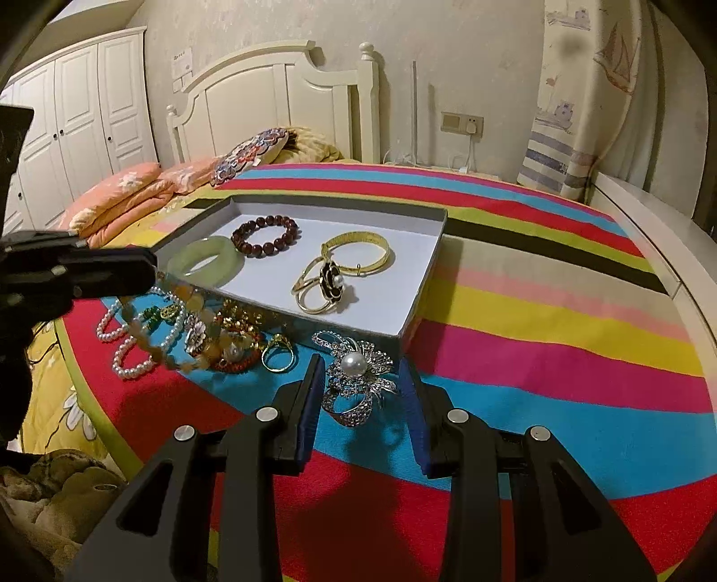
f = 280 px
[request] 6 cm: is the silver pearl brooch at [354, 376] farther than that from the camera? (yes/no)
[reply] Yes
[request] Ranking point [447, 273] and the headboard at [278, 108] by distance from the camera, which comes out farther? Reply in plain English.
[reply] Given point [447, 273] and the headboard at [278, 108], the farther one from the lens is the headboard at [278, 108].
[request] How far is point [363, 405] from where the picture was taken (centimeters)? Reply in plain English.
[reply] From where the picture was taken, point [363, 405] is about 11.6 cm away.
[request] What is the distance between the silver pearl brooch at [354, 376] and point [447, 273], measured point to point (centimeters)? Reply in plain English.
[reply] The 3D distance between the silver pearl brooch at [354, 376] and point [447, 273] comes to 14.9 cm.
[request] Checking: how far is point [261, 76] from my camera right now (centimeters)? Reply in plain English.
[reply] The distance from the camera to point [261, 76] is 100.8 cm.
